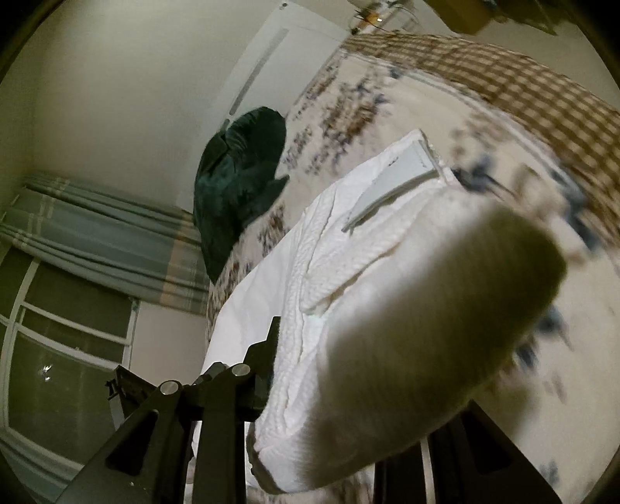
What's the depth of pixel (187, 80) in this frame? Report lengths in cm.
108
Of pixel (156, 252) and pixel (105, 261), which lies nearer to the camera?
pixel (105, 261)
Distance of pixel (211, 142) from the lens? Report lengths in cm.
127
